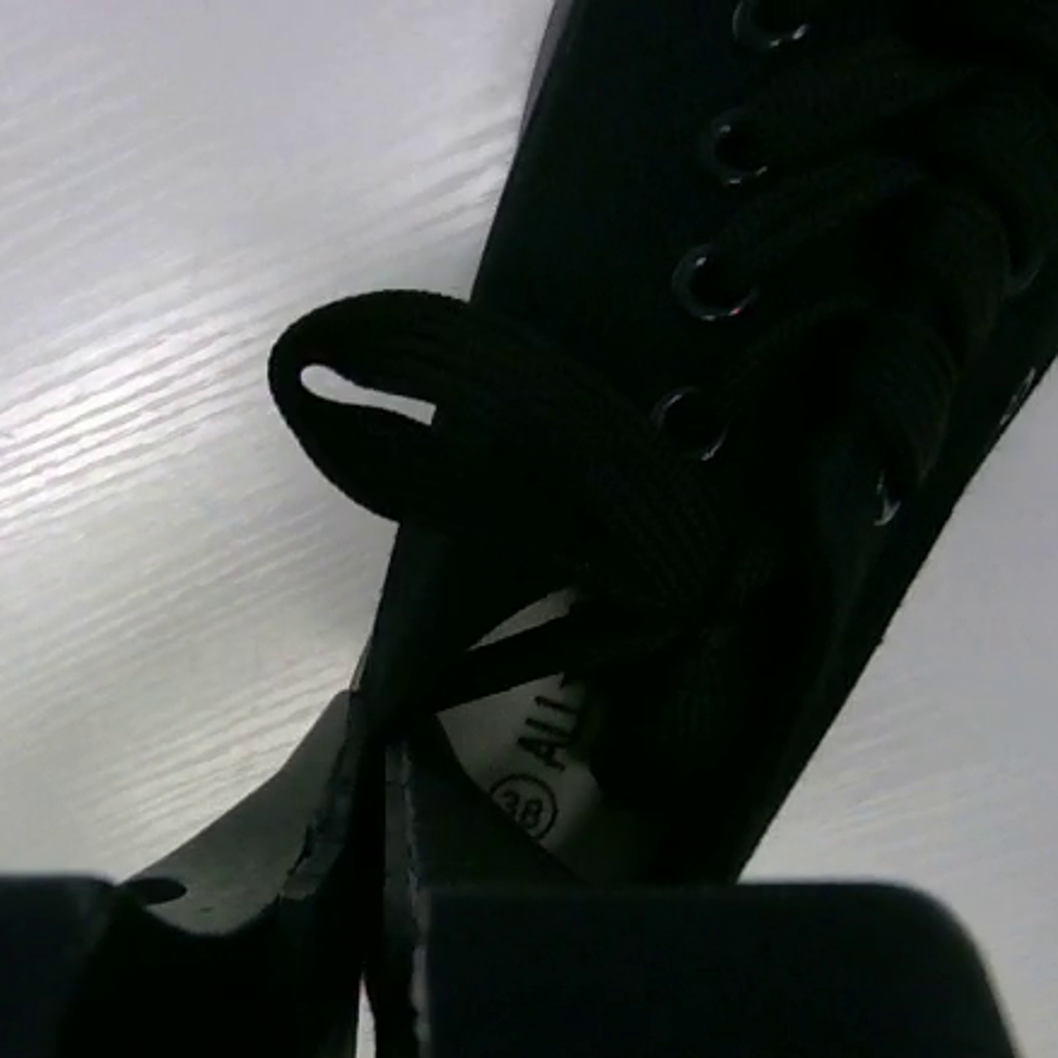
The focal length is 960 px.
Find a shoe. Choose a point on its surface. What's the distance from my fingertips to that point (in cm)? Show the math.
Where the fingertips would meet: at (383, 708), depth ≈ 14.9 cm
Shoe: at (806, 234), depth ≈ 14.0 cm
Ahead = object depth − fingertip depth = 14.0 − 14.9 = -0.9 cm
Right of the fingertips ≈ 6.3 cm
Down from the fingertips ≈ -7.1 cm
Straight-line distance = √(ahead² + right² + down²) = √((-0.9)² + 6.3² + (-7.1)²) = 9.5 cm
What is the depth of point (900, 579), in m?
0.159
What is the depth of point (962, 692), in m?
0.184
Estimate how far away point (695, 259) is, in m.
0.144
